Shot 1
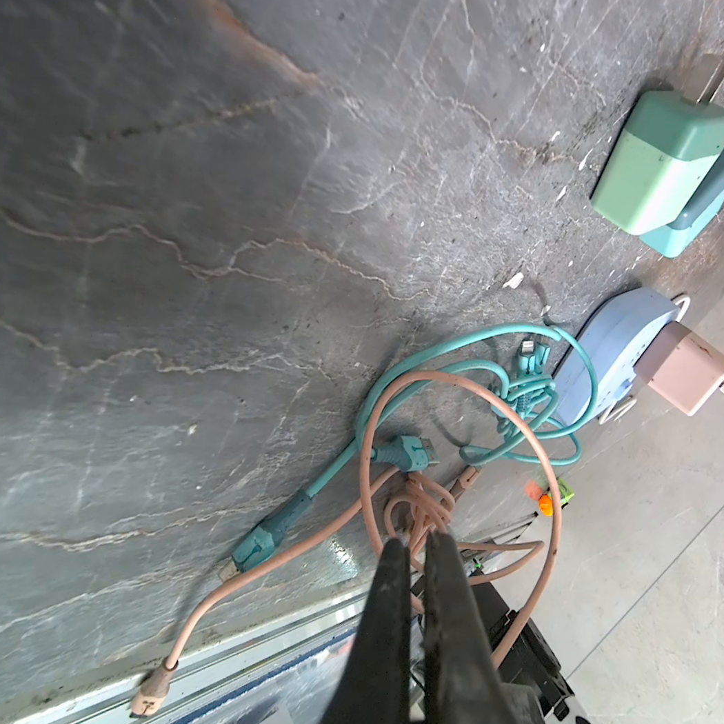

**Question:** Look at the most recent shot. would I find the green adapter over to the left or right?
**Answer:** right

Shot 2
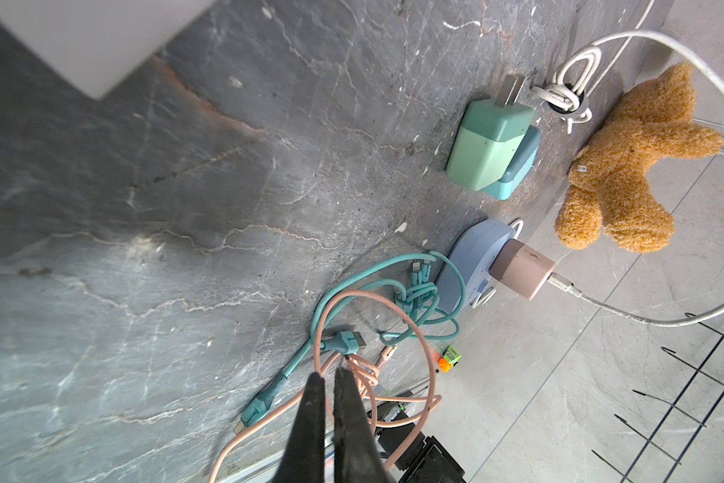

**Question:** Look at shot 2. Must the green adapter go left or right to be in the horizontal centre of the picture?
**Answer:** left

